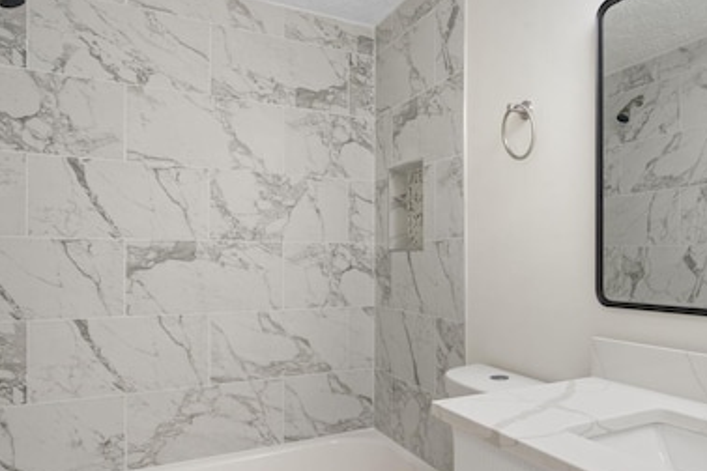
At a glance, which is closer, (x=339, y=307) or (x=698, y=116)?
(x=698, y=116)

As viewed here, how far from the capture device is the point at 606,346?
1.29 meters

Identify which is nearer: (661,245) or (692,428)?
(692,428)

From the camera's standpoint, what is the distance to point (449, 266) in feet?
6.89

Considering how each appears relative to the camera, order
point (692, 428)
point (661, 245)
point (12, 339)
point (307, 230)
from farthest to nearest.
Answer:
point (307, 230) > point (12, 339) > point (661, 245) > point (692, 428)

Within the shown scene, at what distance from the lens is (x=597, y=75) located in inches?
55.0

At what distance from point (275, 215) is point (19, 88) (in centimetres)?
103

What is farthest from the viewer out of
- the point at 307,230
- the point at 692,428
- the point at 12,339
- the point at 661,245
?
the point at 307,230

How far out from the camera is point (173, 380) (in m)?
2.42

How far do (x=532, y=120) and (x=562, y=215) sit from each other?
0.34 m

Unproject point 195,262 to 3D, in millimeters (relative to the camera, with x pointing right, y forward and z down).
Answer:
(-659, 2473, 127)

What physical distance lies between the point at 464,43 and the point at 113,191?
5.03 feet

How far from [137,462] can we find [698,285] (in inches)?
88.7

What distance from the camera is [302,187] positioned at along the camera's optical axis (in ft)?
8.69

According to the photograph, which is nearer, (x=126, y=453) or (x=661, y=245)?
(x=661, y=245)

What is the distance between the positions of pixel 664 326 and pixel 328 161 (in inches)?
72.4

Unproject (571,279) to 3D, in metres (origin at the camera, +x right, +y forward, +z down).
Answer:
(0.65, 1.49, 0.13)

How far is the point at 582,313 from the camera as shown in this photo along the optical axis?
4.73ft

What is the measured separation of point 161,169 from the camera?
8.05 feet

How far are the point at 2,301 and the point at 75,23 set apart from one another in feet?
3.65

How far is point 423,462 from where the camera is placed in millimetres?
2223

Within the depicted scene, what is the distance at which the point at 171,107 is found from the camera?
8.11 feet

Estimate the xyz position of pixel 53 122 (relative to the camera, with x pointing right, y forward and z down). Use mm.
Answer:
(-1124, 2336, -425)
